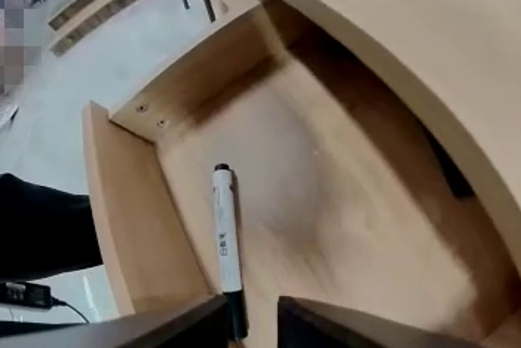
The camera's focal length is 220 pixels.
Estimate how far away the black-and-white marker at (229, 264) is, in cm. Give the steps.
Physical span ≈ 15.2 cm
Endpoints: (220, 164), (237, 340)
Span in pixels = √((237 − 220)² + (340 − 164)²) = 177 px
Distance = focal length × physical span ÷ span in pixels = 220 × 15.2 ÷ 177 = 18.9 cm
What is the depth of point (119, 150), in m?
0.185
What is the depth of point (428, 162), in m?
0.156
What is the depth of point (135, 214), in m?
0.159
